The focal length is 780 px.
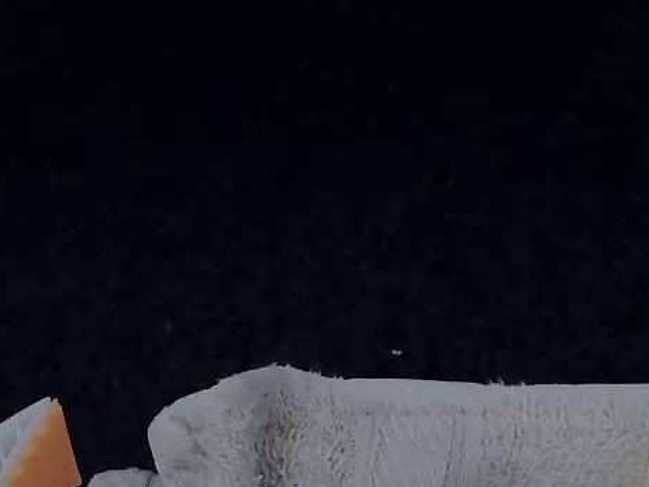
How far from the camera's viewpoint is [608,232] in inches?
7.92

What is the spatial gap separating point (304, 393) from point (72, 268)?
8.8cm

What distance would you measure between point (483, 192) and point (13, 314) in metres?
0.137

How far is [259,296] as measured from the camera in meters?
0.198

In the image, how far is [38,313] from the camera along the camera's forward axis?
0.201 meters

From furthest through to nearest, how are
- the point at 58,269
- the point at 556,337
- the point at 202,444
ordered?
the point at 58,269, the point at 556,337, the point at 202,444

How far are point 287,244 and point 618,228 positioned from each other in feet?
0.298

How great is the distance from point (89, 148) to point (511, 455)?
0.158 metres

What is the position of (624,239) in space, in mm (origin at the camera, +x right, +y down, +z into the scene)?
(82, -2, 200)

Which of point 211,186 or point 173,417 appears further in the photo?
point 211,186

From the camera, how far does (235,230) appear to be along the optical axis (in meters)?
0.211

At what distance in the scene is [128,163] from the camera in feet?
0.745

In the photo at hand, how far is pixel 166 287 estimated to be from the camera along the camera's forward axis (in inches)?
7.96

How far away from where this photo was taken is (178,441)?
142 millimetres

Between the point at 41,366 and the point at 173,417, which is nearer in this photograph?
the point at 173,417

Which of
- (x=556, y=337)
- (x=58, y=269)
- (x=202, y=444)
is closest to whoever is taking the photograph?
(x=202, y=444)

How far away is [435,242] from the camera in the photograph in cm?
20.4

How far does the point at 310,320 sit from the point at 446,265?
0.038 m

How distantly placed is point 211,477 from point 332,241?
0.281 ft

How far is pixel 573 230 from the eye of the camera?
0.202 meters

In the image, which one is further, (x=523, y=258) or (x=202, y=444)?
(x=523, y=258)

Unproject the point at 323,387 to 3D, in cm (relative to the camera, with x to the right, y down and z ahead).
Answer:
(0.0, 3.0, 15.9)

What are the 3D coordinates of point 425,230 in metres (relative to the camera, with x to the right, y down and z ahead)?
(0.027, -0.004, 0.206)
